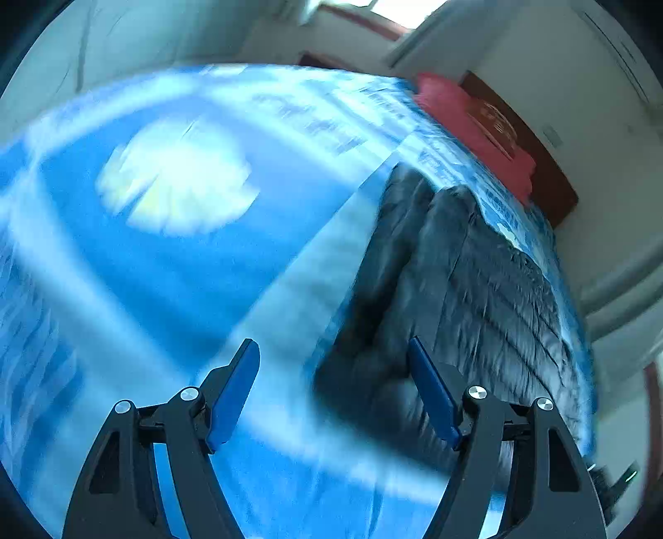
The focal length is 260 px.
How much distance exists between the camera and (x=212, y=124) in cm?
21.7

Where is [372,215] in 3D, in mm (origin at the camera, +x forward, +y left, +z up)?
(264, -42, 67)

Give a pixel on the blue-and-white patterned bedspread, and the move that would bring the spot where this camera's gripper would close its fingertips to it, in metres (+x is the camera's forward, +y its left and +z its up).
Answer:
(174, 265), offset (0.009, 0.101, 0.043)

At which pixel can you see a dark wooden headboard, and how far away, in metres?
(538,166), 1.134 metres

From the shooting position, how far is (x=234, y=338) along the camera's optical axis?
0.140 m

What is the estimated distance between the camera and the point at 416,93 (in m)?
1.068

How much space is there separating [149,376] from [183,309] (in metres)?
0.046

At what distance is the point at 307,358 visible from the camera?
0.504ft

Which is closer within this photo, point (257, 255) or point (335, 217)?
point (257, 255)

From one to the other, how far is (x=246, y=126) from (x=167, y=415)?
287 mm

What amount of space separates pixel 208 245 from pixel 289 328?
7.9cm

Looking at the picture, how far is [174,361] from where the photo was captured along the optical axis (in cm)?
11.6

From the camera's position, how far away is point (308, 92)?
394 millimetres

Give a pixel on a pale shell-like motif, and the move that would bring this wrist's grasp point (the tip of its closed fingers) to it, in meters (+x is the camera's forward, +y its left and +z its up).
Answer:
(174, 182), offset (0.033, 0.126, 0.111)

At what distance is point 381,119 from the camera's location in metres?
0.500

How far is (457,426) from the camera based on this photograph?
0.202ft

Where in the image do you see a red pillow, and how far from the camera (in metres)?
[472, 127], 0.964 metres

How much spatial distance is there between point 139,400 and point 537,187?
6.429 ft

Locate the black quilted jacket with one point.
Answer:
(468, 290)

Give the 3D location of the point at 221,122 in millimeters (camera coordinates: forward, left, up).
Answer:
(224, 124, 173)

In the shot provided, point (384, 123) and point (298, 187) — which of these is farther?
point (384, 123)

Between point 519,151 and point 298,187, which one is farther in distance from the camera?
point 519,151
